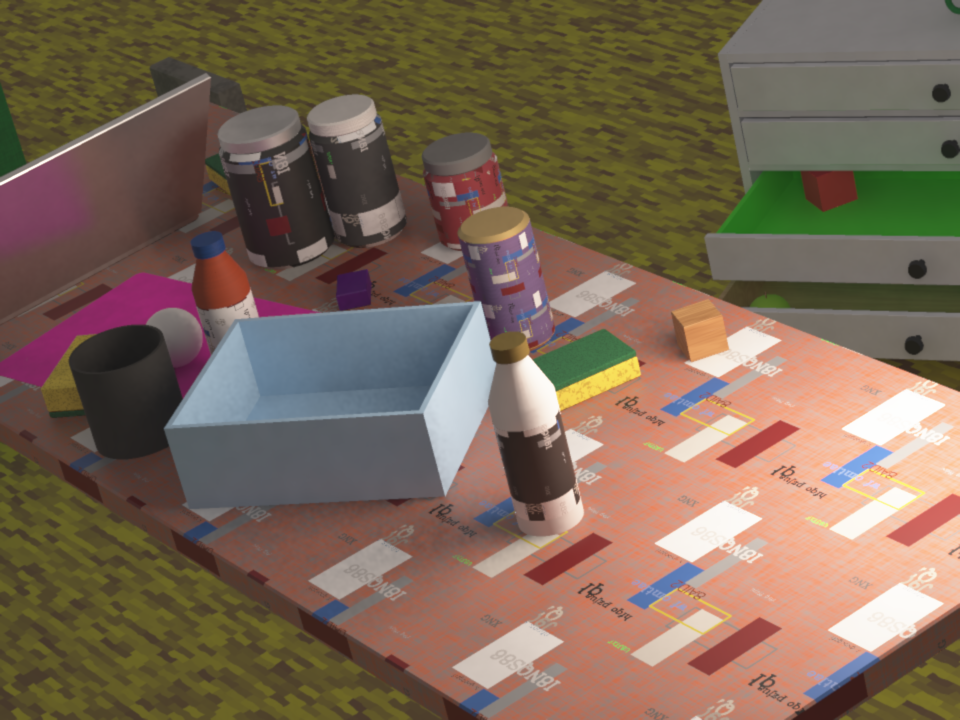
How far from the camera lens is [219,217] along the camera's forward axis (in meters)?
3.076

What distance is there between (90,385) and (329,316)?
0.223 metres

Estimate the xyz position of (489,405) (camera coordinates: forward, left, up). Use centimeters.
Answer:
(234.2, -0.8, -3.6)

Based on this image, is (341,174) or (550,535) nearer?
(550,535)

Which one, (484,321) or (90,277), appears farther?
(90,277)

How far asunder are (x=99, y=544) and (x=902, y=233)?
51.08 inches

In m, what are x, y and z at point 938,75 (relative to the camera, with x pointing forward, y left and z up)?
(4.222, -0.662, 0.411)

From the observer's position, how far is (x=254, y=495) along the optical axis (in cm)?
251.8

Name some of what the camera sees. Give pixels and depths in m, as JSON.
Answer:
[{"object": "mug", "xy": [126, 389], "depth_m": 2.615}, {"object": "cube", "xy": [700, 330], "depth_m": 2.566}]

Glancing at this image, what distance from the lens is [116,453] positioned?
8.694 ft

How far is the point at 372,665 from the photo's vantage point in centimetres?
229.7

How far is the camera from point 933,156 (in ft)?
14.092

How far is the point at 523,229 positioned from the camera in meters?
2.613

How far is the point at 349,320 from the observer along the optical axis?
262.5cm

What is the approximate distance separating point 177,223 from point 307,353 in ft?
1.511

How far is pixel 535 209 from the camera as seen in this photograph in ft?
16.894

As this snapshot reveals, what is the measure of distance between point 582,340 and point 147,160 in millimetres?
580

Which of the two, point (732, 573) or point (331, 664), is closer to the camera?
point (732, 573)
